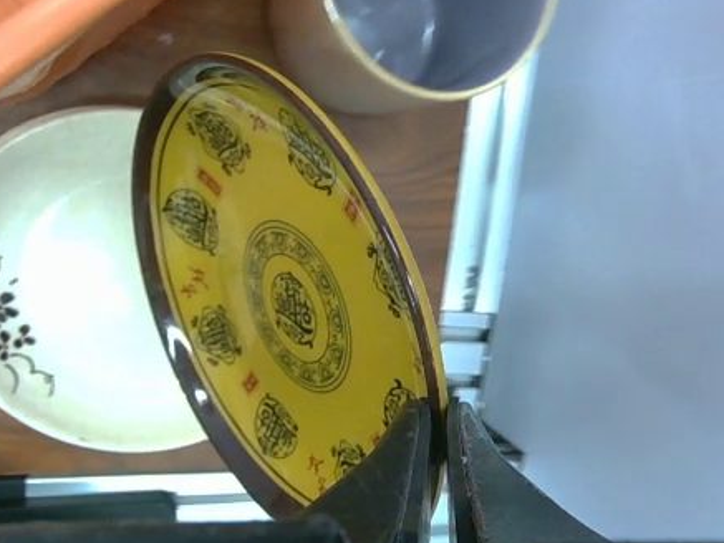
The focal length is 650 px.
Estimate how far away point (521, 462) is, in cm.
40.7
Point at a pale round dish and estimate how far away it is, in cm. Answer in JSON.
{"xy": [32, 273], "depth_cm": 27.5}
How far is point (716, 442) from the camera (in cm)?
26.8
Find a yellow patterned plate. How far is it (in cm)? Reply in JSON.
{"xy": [294, 312], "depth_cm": 21.0}
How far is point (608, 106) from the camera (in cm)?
33.4
